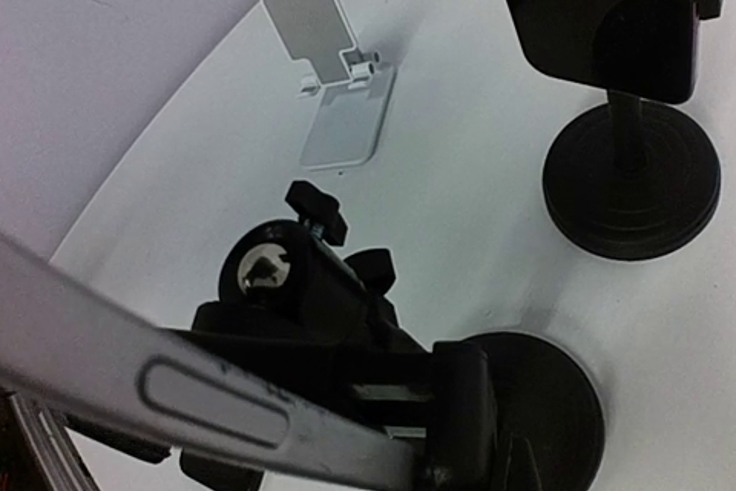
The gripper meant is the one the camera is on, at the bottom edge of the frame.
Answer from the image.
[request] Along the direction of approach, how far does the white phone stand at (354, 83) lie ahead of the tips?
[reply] 39.4 cm
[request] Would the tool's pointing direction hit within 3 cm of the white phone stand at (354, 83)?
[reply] no
